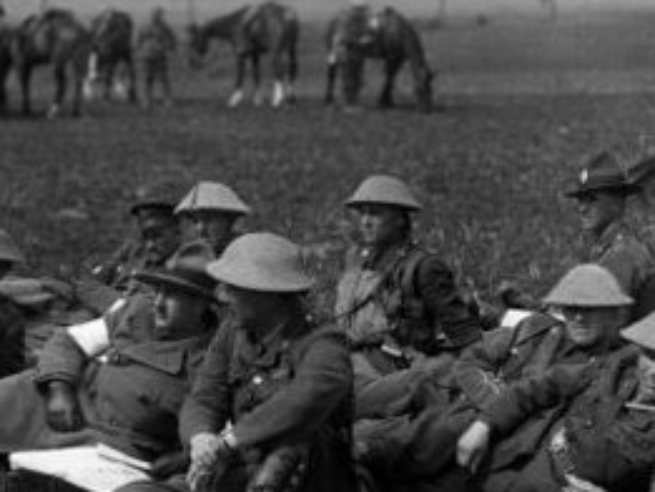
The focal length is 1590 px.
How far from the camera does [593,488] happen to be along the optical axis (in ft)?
19.6

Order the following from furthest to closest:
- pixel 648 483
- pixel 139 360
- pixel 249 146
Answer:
pixel 249 146, pixel 139 360, pixel 648 483

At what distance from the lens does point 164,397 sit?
6968mm

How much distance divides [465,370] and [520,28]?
102 ft

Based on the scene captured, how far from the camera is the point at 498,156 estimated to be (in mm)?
17852

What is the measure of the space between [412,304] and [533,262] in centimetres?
343

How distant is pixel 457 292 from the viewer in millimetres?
8200

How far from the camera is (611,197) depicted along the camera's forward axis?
8098 millimetres

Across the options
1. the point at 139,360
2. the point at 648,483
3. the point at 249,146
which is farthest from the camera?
the point at 249,146

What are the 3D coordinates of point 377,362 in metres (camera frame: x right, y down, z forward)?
(0.25, 0.58, 7.88)

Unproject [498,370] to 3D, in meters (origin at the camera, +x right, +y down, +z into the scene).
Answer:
(0.81, 0.59, 7.55)

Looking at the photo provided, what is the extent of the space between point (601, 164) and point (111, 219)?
724cm

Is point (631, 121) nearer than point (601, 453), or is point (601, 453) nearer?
point (601, 453)

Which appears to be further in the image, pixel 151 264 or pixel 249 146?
pixel 249 146

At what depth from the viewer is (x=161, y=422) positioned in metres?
7.00

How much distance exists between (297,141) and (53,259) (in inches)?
301

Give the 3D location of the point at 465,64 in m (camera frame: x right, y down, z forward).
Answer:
(2.97, -3.92, 34.02)

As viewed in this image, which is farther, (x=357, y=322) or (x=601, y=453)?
(x=357, y=322)

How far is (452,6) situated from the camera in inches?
1779

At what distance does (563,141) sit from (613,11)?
50.5 ft

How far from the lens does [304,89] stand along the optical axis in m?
30.8

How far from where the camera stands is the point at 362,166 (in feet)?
56.3

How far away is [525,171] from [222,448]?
1104 cm
